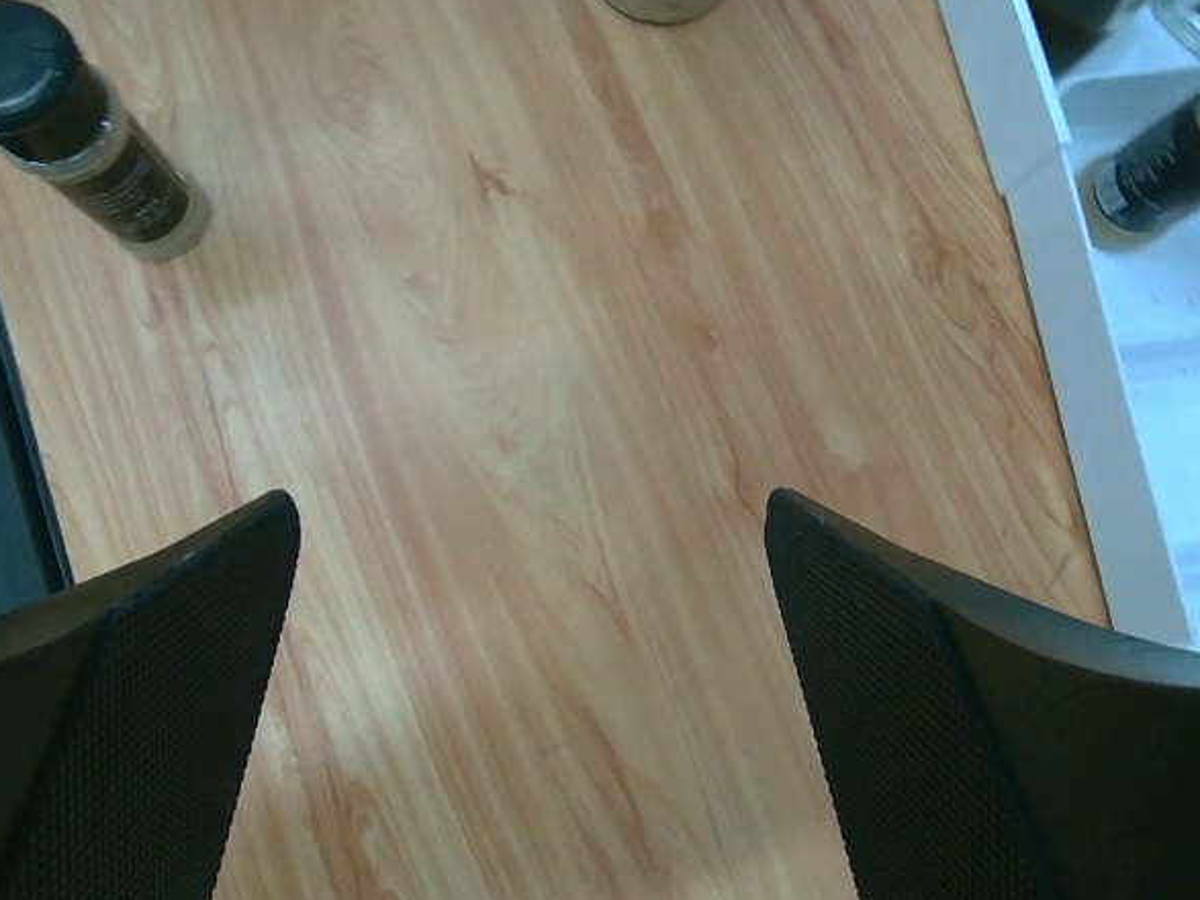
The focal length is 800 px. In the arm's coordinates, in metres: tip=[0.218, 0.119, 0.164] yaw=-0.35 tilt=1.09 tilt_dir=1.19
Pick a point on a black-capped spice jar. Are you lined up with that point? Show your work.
Black-capped spice jar: pixel (11, 78)
Where the gripper would land if it went straight down: (519, 560)
Offset right in the image ≈ -0.144 m
Offset up in the image ≈ 0.128 m
Image right, in the arm's axes = (cos(yaw), sin(yaw)) = (cos(-0.35), sin(-0.35)) = (0.939, -0.343)
Image up, in the arm's axes = (-sin(yaw), cos(yaw)) = (0.343, 0.939)
Move = offset right × image right + offset up × image up = -0.144 × (0.939, -0.343) + 0.128 × (0.343, 0.939) = (-0.091, 0.170) m
New position = tip + move = (0.218, 0.119) + (-0.091, 0.170) = (0.127, 0.289) m
Distance to move = √((-0.091)² + 0.170²) = 0.193 m
Lined up (within 0.02 m)? 0.193 ≥ 0.02, so no
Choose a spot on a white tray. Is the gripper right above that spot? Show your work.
White tray: pixel (1057, 136)
Where the gripper would land if it went straight down: (519, 560)
Offset right in the image ≈ 0.196 m
Offset up in the image ≈ 0.148 m
Image right, in the arm's axes = (cos(yaw), sin(yaw)) = (cos(-0.35), sin(-0.35)) = (0.939, -0.343)
Image up, in the arm's axes = (-sin(yaw), cos(yaw)) = (0.343, 0.939)
Move = offset right × image right + offset up × image up = 0.196 × (0.939, -0.343) + 0.148 × (0.343, 0.939) = (0.235, 0.072) m
New position = tip + move = (0.218, 0.119) + (0.235, 0.072) = (0.453, 0.191) m
Distance to move = √(0.235² + 0.072²) = 0.246 m
Lined up (within 0.02 m)? 0.246 ≥ 0.02, so no
